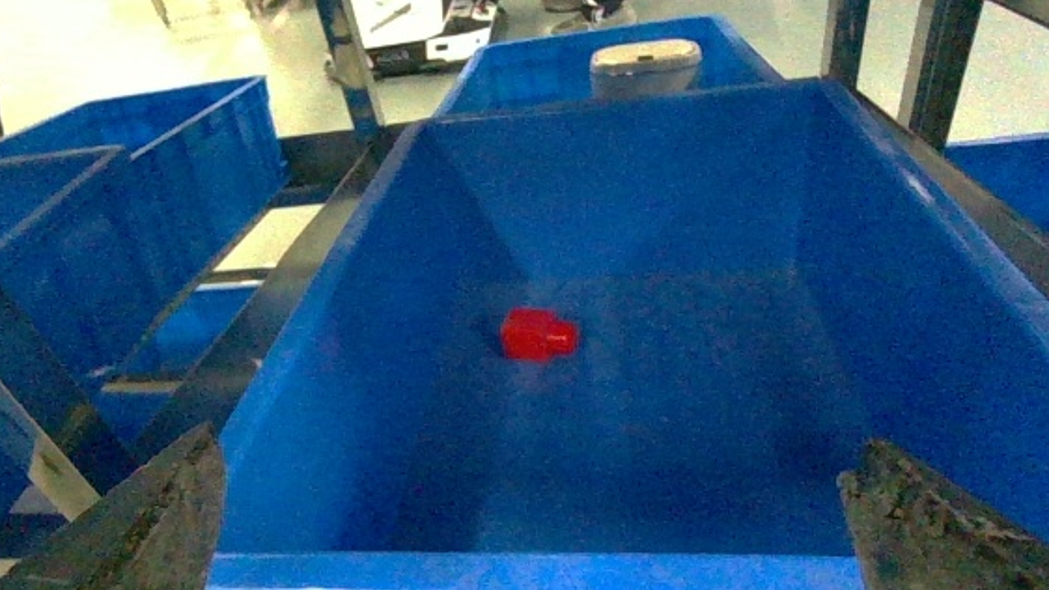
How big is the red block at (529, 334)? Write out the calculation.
Real size ≈ 6.7 cm
Edge pixels: (499, 331), (579, 340)
Apparent size = √((579 - 499)² + (340 - 331)²) = 81 px
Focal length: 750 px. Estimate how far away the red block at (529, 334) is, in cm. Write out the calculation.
Depth = focal length × real size / apparent size = 750 × 6.7 / 81 = 62.0 cm
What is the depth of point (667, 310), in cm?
65.1
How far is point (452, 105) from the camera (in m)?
0.84
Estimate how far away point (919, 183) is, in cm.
42.4
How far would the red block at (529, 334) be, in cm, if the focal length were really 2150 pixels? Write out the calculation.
Depth = focal length × real size / apparent size = 2150 × 6.7 / 81 = 177.8 cm
